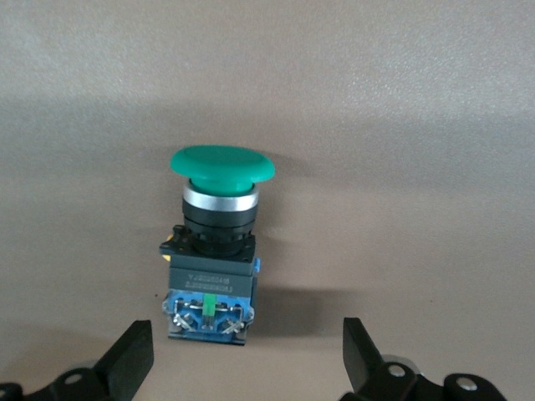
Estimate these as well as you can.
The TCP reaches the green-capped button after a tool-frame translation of 0.7 centimeters to the left, 7.8 centimeters up and 4.3 centimeters back.
